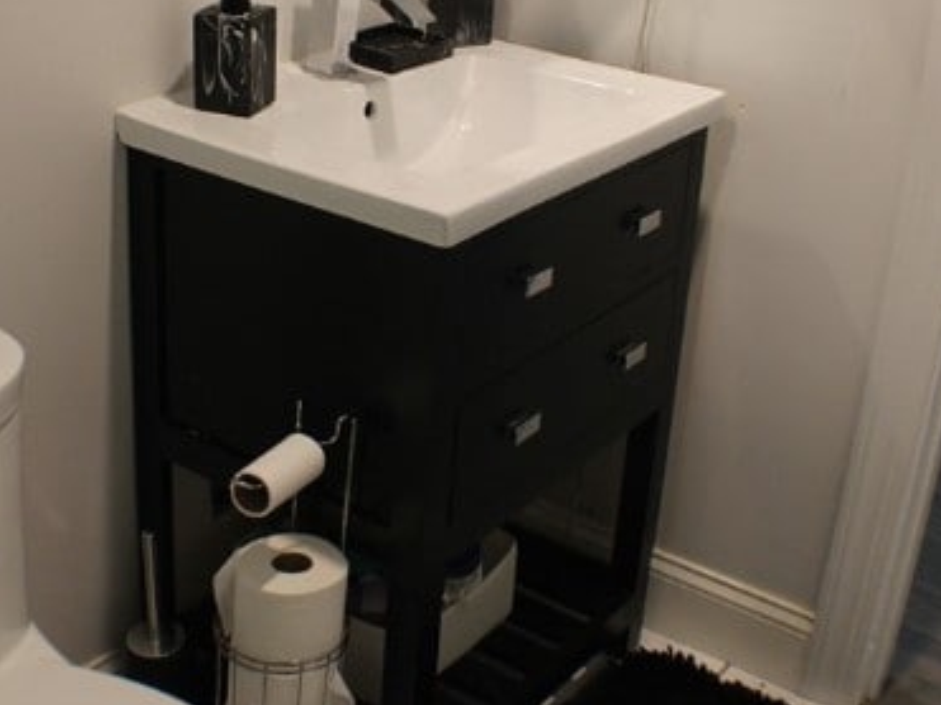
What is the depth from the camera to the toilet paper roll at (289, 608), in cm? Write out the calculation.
Edges: (213, 600), (347, 600)
True span across the line of sight ≈ 14.7 cm
Span in the image = 347 − 213 = 134 px
Focal length ≈ 1510 px
Distance = focal length × true span / span in the image = 1510 × 14.7 / 134 = 165.6 cm
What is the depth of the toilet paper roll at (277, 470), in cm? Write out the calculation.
Edges: (234, 509), (322, 445)
True span across the line of sight ≈ 11.3 cm
Span in the image = √((322 − 234)² + (509 − 445)²) = 109 px
Distance = focal length × true span / span in the image = 1510 × 11.3 / 109 = 156.5 cm
